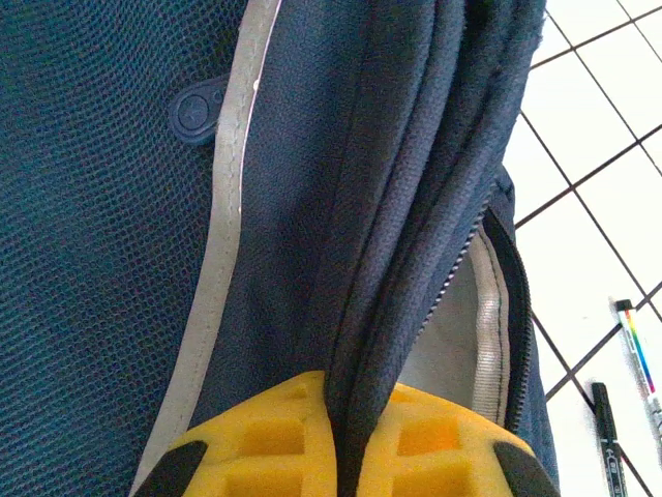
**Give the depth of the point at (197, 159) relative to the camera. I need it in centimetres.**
About 14.9cm

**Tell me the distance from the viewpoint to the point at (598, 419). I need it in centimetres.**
About 26.5cm

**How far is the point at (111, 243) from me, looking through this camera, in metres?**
About 0.151m

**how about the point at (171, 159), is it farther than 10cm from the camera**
Yep

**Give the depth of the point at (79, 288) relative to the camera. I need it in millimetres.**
About 150mm

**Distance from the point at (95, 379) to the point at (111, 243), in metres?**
About 0.049m

